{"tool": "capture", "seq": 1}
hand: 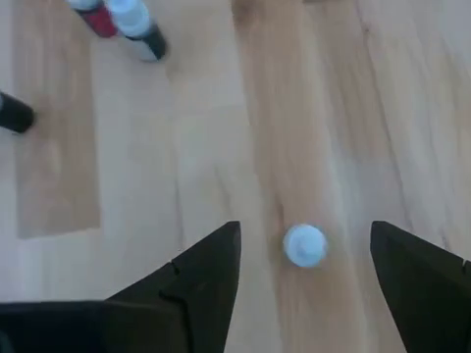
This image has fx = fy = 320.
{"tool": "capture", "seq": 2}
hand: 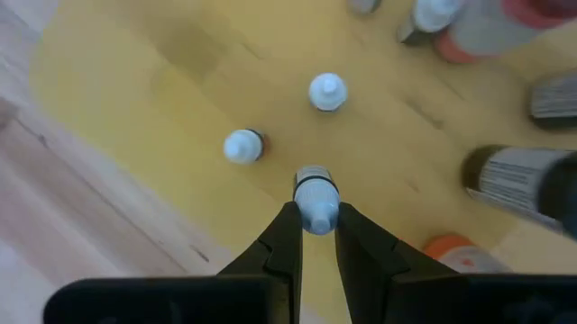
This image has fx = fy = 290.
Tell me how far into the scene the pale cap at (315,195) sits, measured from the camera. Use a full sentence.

Along the camera's viewing axis, the pale cap at (315,195) is 0.102 meters out.

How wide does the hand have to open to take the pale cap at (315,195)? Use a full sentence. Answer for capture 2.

The pale cap at (315,195) is roughly 0.013 meters across.

